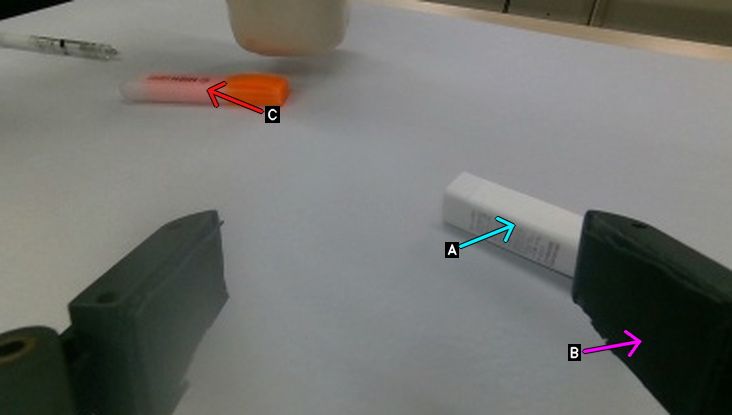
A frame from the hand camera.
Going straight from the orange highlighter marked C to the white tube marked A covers 22.2 centimetres.
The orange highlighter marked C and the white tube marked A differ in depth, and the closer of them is the white tube.
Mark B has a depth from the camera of 7.8 centimetres.
